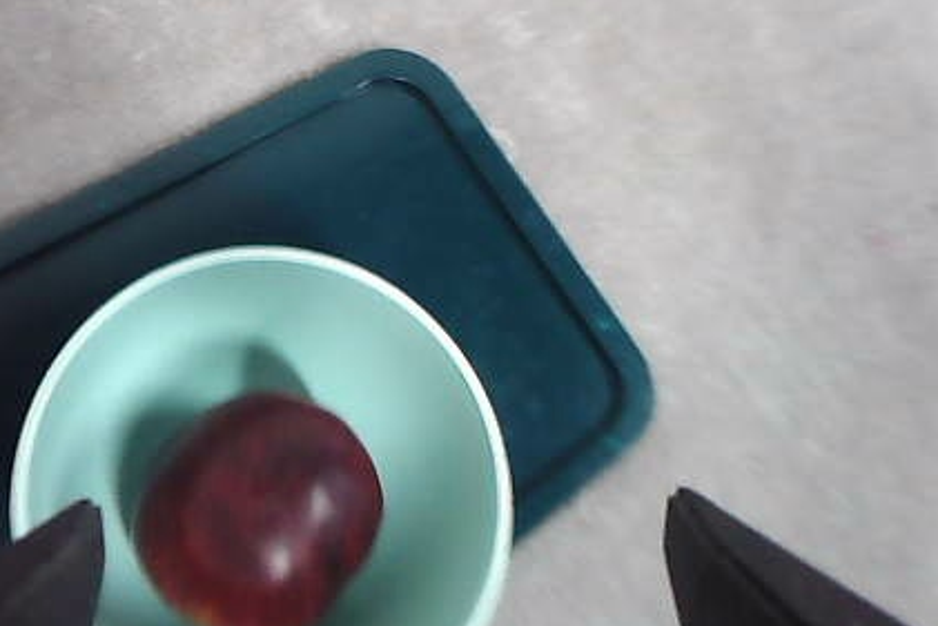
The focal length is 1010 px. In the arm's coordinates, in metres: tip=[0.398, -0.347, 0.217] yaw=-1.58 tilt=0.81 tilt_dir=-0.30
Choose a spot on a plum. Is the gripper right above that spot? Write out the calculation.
Plum: at (264, 517)
Where the gripper would land: (231, 623)
Error right in the picture ≈ 0.004 m
Error up in the picture ≈ 0.023 m
Picture right, in the arm's axes = (cos(yaw), sin(yaw)) = (cos(-1.58), sin(-1.58)) = (-0.009, -1.000)
Picture up, in the arm's axes = (-sin(yaw), cos(yaw)) = (1.000, -0.009)
Move = error right × picture right + error up × picture up = 0.004 × (-0.009, -1.000) + 0.023 × (1.000, -0.009) = (0.023, -0.004) m
New position = tip + move = (0.398, -0.347) + (0.023, -0.004) = (0.421, -0.351) m
Length of the move = √(0.023² + (-0.004)²) = 0.023 m
Lined up (within 0.02 m)? 0.023 ≥ 0.02, so no
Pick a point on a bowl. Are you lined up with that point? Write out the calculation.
Bowl: at (471, 413)
Where the gripper would land: (231, 623)
Error right in the picture ≈ 0.061 m
Error up in the picture ≈ 0.054 m
Picture right, in the arm's axes = (cos(yaw), sin(yaw)) = (cos(-1.58), sin(-1.58)) = (-0.009, -1.000)
Picture up, in the arm's axes = (-sin(yaw), cos(yaw)) = (1.000, -0.009)
Move = error right × picture right + error up × picture up = 0.061 × (-0.009, -1.000) + 0.054 × (1.000, -0.009) = (0.053, -0.061) m
New position = tip + move = (0.398, -0.347) + (0.053, -0.061) = (0.451, -0.408) m
Length of the move = √(0.053² + (-0.061)²) = 0.081 m
Lined up (within 0.02 m)? 0.081 ≥ 0.02, so no
